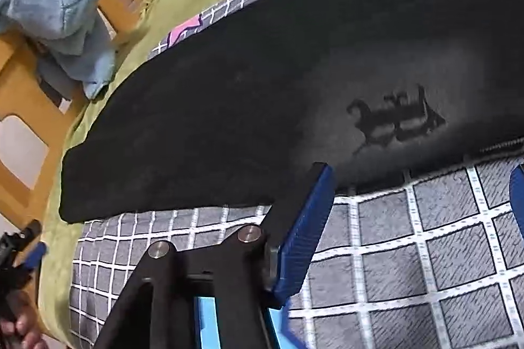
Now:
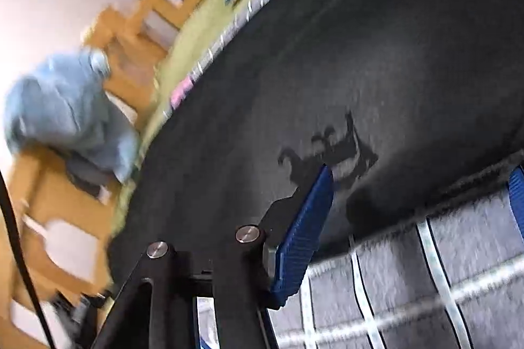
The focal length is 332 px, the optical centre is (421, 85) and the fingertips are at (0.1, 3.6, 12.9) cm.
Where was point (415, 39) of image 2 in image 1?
[477, 49]
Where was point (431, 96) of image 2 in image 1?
[488, 90]
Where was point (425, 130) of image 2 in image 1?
[482, 111]
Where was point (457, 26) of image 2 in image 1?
[509, 50]
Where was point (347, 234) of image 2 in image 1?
[403, 169]
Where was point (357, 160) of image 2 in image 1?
[425, 120]
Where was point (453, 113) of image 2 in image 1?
[504, 102]
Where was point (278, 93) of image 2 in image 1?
[352, 56]
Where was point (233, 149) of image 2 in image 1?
[288, 90]
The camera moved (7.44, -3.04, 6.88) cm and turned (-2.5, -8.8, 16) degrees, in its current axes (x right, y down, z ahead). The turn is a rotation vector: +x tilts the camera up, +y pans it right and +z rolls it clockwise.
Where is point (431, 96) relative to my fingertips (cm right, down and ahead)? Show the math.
Match in image 1: (488, 90)
Lens distortion: small
Corrected for the turn = (488, 90) rotated by (2.5, 8.8, -16) degrees = (539, 49)
Shift in x = 539 - 431 = 108 px
Pixels from centre = 539 - 421 = 118 px
Depth = (focal length × move right - pixels from centre × move ahead) / shift = (332 × 7.44 - 118 × 6.88) / 108 = (2470.08 - 811.84) / 108 = 1658.24 / 108 = 15.4 cm
Right of the camera = (x - centre x) × depth / focal length = (431 - 421) × 15.4 / 332 = 0.5 cm
Down from the camera = (y - centre y) × depth / focal length = (96 - 85) × 15.4 / 332 = 0.5 cm
Offset = (right, down, depth) - fingertips = (0.5, 0.5, 15.4) - (0.1, 3.6, 12.9) = (0.4, -3.1, 2.5) cm
If I closed now, would that point be between the fingertips? no
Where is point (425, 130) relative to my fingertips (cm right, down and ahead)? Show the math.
Match in image 1: (482, 111)
Lens distortion: small
Corrected for the turn = (482, 111) rotated by (2.5, 8.8, -16) degrees = (539, 72)
Shift in x = 539 - 425 = 114 px
Pixels from centre = 539 - 421 = 118 px
Depth = (focal length × move right - pixels from centre × move ahead) / shift = (332 × 7.44 - 118 × 6.88) / 114 = (2470.08 - 811.84) / 114 = 1658.24 / 114 = 14.5 cm
Right of the camera = (x - centre x) × depth / focal length = (425 - 421) × 14.5 / 332 = 0.2 cm
Down from the camera = (y - centre y) × depth / focal length = (130 - 85) × 14.5 / 332 = 2.0 cm
Offset = (right, down, depth) - fingertips = (0.2, 2.0, 14.5) - (0.1, 3.6, 12.9) = (0.1, -1.6, 1.6) cm
If I closed now, would that point be between the fingertips? no
